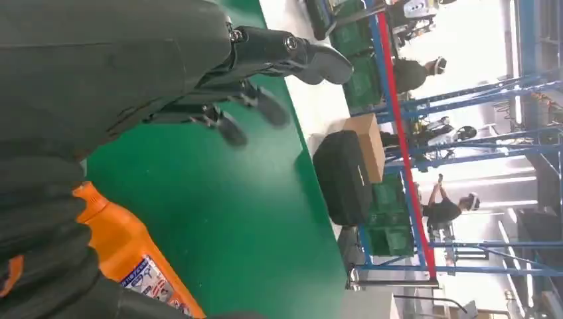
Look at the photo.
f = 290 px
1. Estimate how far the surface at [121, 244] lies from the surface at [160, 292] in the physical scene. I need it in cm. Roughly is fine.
6 cm
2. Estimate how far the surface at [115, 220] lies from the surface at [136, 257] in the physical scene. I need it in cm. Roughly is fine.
4 cm
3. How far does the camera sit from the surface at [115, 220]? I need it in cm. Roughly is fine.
23 cm
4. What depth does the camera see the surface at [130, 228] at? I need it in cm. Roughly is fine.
24 cm
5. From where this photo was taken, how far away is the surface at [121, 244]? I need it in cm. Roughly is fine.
23 cm
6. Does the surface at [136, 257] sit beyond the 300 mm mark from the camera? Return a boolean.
False
